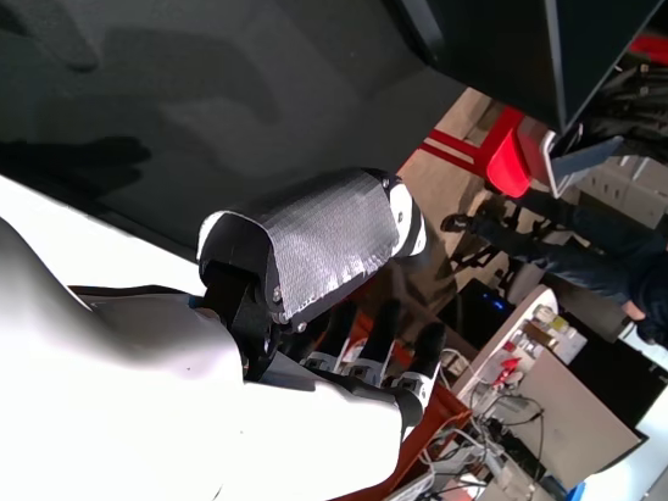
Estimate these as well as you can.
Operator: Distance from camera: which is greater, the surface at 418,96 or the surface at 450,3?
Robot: The surface at 418,96.
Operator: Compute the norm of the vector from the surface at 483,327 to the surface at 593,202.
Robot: 142.5 cm.
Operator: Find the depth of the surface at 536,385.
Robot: 138.7 cm.
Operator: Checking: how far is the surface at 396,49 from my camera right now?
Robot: 32.7 cm.
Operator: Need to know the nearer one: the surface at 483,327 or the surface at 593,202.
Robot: The surface at 483,327.
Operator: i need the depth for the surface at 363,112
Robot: 34.1 cm.
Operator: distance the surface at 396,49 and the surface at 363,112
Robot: 4.9 cm.
